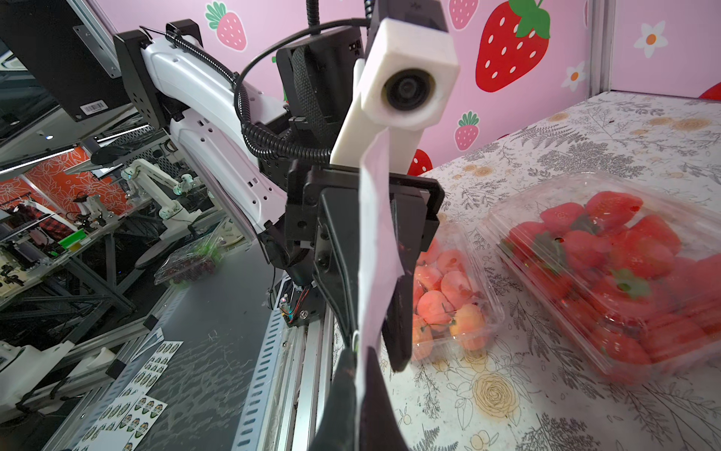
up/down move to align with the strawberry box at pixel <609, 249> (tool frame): down: 0.045 meters
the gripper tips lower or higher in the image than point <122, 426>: higher
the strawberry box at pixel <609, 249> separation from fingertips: 0.290 meters
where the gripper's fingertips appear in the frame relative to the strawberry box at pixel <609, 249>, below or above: below
